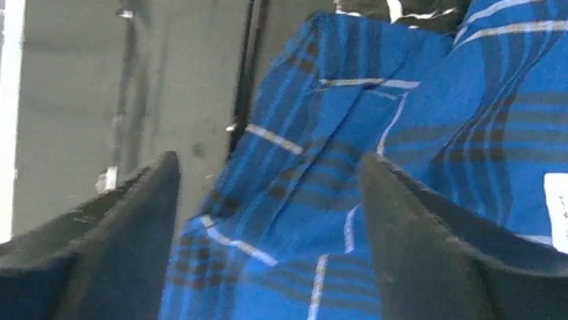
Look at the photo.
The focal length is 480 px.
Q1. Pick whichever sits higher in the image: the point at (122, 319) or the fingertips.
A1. In the image, the fingertips appear higher than the point at (122, 319).

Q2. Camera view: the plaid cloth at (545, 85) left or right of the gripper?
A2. My answer: right.

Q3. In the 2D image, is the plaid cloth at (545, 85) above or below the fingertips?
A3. In the 2D image, the plaid cloth at (545, 85) is above the fingertips.

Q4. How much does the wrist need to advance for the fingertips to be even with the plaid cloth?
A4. Still 6.4 centimetres.

